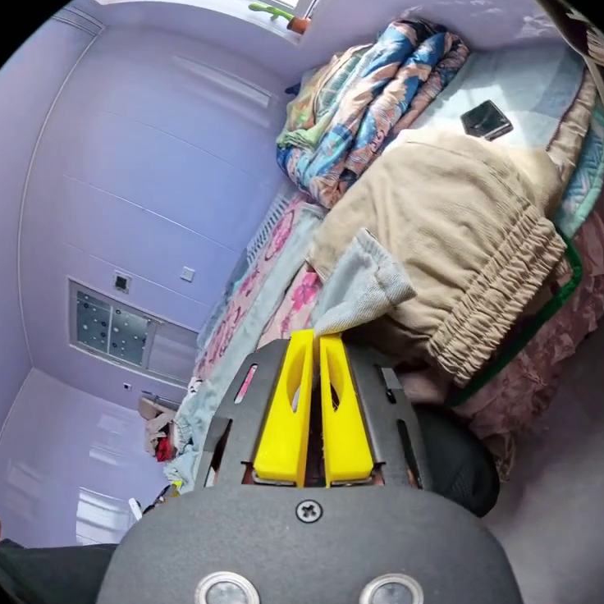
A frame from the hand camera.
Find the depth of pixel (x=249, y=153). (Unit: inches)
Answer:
Around 58.5 in
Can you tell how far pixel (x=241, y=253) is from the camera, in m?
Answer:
Around 1.765 m
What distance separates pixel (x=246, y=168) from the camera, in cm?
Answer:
Around 153.6 cm
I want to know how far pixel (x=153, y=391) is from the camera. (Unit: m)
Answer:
Around 2.372 m
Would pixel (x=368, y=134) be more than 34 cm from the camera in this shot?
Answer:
Yes
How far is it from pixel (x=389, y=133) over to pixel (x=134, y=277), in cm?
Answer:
Around 208.4 cm
